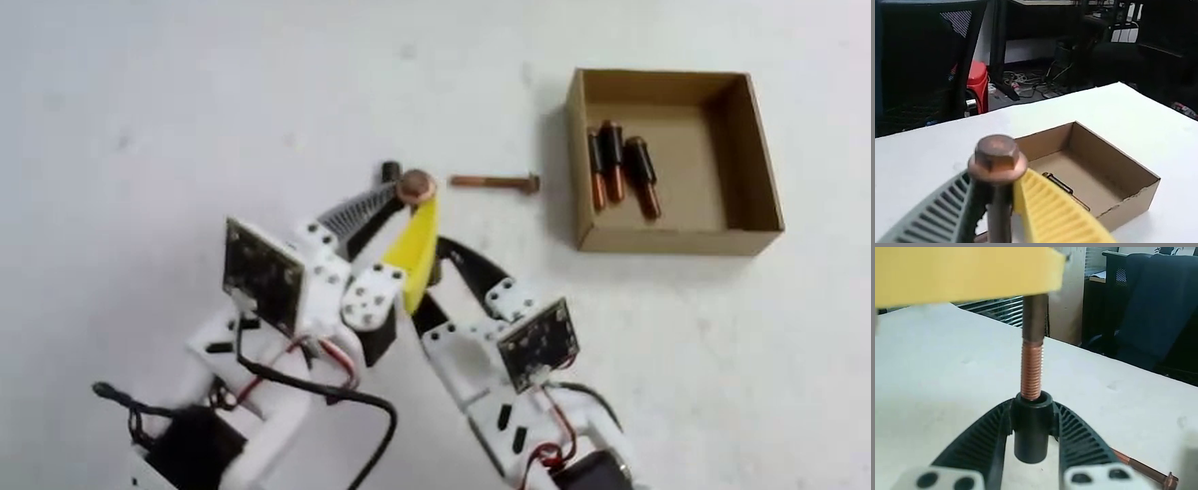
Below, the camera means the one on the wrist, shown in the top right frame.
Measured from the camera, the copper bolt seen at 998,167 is 4.4 inches away.
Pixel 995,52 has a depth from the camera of 91.7 inches.
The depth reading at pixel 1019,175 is 4.5 inches.
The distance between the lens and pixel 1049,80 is 103.3 inches.
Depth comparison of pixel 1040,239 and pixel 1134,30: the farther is pixel 1134,30.
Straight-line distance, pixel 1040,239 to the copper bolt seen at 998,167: 1.2 inches.
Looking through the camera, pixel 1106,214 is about 13.5 inches away.
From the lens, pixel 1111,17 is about 78.0 inches away.
